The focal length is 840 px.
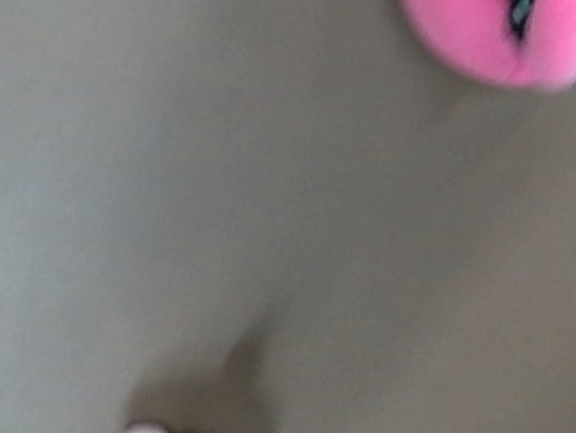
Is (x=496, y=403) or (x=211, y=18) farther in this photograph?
(x=496, y=403)

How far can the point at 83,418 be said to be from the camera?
689 millimetres

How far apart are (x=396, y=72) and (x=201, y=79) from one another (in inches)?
4.90

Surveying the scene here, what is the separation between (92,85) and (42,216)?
0.107 meters

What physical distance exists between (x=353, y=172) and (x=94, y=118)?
17.4 cm

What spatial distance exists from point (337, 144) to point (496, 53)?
0.533 ft

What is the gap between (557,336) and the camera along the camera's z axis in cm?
64.4

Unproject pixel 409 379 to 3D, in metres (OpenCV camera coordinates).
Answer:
(0.098, 0.130, 0.667)

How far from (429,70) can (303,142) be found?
95mm

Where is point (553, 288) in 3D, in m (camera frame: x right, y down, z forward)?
(0.199, 0.054, 0.620)

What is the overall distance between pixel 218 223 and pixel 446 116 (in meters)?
0.174

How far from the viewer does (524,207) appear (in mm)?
585

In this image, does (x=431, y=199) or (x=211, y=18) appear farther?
(x=431, y=199)

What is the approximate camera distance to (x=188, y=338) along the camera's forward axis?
646 millimetres

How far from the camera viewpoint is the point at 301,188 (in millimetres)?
578

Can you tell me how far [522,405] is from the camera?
680mm

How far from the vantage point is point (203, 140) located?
560mm

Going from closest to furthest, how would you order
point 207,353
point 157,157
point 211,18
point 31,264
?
1. point 211,18
2. point 157,157
3. point 31,264
4. point 207,353

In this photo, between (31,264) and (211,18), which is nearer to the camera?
(211,18)

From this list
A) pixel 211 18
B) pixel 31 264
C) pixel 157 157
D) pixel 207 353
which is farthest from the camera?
pixel 207 353

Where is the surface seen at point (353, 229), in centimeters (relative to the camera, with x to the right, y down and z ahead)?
(4.7, 0.9, 59.5)

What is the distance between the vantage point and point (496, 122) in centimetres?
55.1

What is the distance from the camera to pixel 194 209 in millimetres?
588
